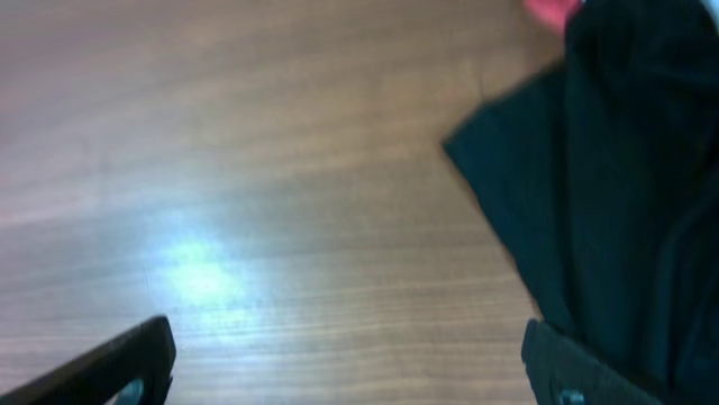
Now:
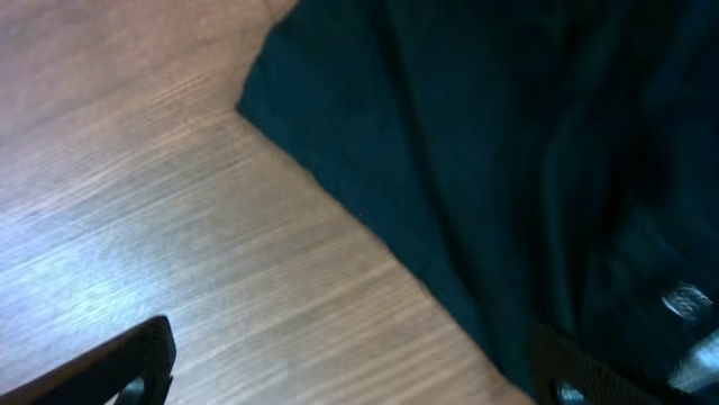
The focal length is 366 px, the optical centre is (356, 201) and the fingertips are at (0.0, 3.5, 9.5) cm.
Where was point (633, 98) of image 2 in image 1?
out of view
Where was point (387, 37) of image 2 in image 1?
[559, 129]
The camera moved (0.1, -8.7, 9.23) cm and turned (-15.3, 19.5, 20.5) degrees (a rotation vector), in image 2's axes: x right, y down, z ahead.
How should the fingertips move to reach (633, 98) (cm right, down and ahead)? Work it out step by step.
Match in image 1: out of view, so can't triangulate
Depth by eye ≈ 21.3 cm
Right of the camera ≈ 16.4 cm
Down from the camera ≈ -6.1 cm
From the fingertips = (right, down, depth) − fingertips = (16.4, -6.1, 21.3) − (0.0, 3.5, 9.5) = (16.4, -9.6, 11.8) cm
If I closed now, would that point be between the fingertips? no
